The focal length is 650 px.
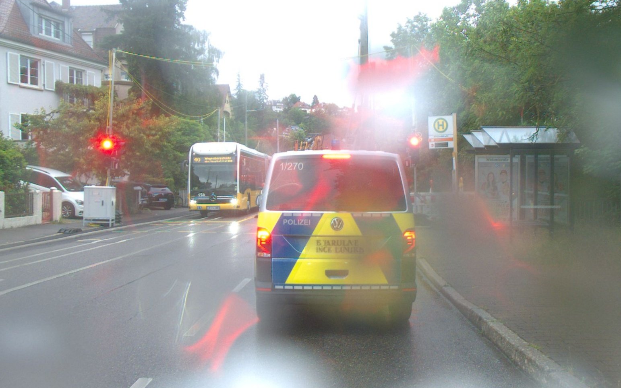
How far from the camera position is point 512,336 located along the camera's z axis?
249 inches

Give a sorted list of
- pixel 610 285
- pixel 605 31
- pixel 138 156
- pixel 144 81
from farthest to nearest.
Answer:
1. pixel 144 81
2. pixel 138 156
3. pixel 605 31
4. pixel 610 285

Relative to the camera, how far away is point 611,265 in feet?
36.1

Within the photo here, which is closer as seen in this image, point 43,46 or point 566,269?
point 566,269

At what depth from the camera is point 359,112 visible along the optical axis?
57.8 meters

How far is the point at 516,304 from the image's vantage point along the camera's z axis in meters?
8.08

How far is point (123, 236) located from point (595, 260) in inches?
525

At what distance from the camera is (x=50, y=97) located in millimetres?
37314

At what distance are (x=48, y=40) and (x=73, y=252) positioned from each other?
85.9 feet

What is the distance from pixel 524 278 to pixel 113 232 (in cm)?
1475

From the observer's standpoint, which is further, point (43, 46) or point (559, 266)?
point (43, 46)

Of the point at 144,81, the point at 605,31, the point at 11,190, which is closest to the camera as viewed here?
the point at 605,31

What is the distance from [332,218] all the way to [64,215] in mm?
22027

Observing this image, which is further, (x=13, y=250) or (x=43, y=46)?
(x=43, y=46)

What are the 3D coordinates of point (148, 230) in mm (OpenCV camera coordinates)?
(-5493, 1179, 22123)

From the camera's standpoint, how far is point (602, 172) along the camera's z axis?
18.4m

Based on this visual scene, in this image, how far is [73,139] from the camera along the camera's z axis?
2885 centimetres

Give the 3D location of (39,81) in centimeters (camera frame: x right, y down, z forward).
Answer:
(-1517, -599, 3664)

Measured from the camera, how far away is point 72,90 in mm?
37685

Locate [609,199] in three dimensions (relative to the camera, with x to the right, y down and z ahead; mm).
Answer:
(10459, 194, 22539)

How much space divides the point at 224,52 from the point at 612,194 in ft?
163

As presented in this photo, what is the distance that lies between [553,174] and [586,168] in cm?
95

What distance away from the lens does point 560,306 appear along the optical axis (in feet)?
26.0
